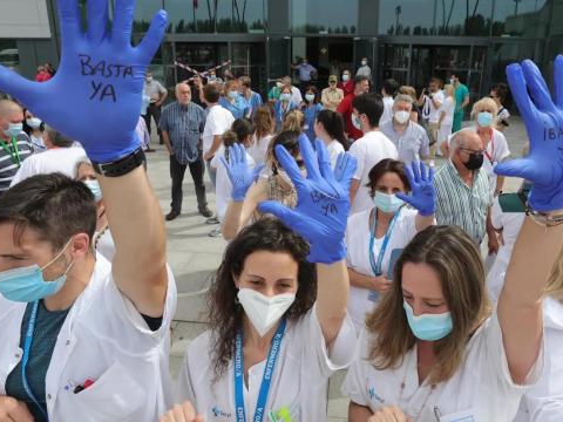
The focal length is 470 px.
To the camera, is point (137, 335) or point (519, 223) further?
point (519, 223)

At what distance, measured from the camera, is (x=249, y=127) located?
555cm

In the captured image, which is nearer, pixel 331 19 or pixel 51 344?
pixel 51 344

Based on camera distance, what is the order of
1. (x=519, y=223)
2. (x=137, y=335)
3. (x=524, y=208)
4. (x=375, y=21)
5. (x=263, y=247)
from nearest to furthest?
1. (x=524, y=208)
2. (x=137, y=335)
3. (x=263, y=247)
4. (x=519, y=223)
5. (x=375, y=21)

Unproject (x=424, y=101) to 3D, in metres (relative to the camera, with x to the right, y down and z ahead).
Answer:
(3.51, -2.70, 11.34)

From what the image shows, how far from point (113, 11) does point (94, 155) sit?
36cm

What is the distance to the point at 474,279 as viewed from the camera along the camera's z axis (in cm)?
173

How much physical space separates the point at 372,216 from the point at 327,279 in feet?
4.89

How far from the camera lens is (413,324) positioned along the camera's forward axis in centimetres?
169

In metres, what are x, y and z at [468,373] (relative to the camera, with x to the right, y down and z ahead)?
(0.65, 0.56, 1.59)

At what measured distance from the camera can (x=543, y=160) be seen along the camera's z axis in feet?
4.09

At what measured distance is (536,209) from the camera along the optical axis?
1274 mm

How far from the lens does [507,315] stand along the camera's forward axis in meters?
1.40

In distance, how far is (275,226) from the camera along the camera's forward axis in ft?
6.61

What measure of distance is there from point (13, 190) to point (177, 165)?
5299mm

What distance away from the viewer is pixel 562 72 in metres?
1.27

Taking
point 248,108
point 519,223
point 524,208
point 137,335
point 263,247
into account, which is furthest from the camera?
point 248,108

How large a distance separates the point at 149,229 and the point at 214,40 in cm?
1762

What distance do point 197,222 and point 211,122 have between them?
1631 mm

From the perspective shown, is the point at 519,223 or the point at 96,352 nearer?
the point at 96,352

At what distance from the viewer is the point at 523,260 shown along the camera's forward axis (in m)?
1.31

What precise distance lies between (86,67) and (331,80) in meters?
9.50

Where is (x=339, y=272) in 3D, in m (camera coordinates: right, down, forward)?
(0.21, 0.22, 1.66)
